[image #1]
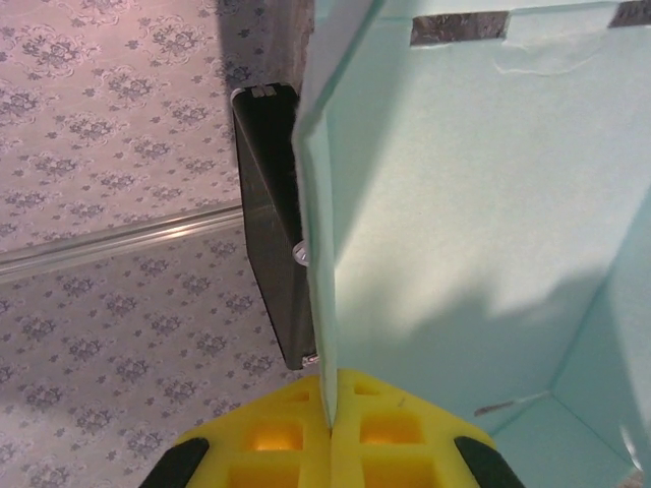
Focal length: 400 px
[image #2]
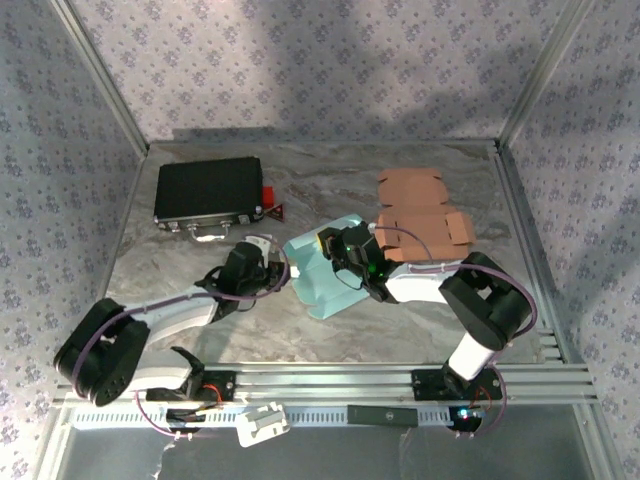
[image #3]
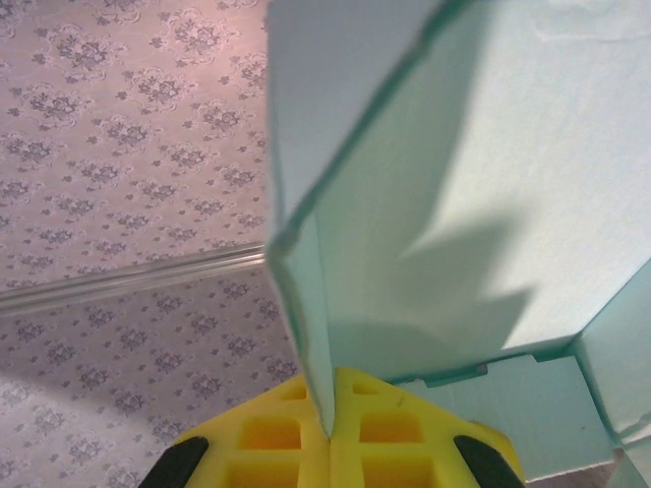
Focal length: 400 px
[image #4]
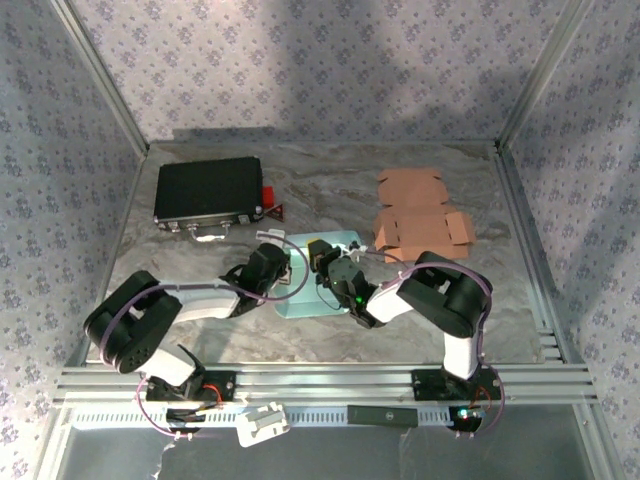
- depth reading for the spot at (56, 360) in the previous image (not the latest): 711 millimetres
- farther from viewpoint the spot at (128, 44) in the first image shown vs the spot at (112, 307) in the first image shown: the spot at (112, 307) in the first image shown
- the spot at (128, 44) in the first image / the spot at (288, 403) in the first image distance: 504 millimetres
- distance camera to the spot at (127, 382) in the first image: 638 millimetres
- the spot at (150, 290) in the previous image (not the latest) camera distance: 784 millimetres
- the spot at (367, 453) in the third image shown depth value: 62 millimetres
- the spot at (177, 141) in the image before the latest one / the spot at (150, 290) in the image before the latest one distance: 347 millimetres
